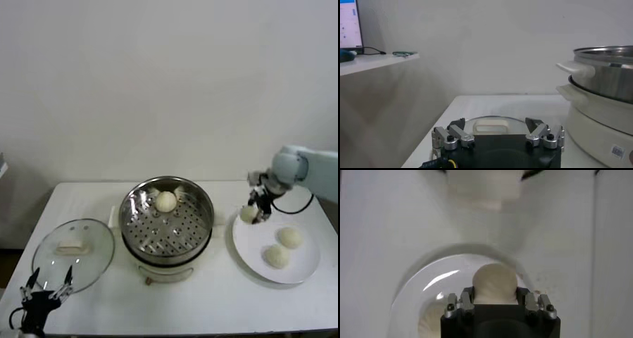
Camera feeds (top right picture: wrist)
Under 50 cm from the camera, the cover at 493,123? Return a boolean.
true
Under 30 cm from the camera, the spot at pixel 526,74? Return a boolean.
false
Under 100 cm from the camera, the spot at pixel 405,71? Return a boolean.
true
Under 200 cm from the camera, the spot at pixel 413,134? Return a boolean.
true
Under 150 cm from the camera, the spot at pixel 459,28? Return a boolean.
true
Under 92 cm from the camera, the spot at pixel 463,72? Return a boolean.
true
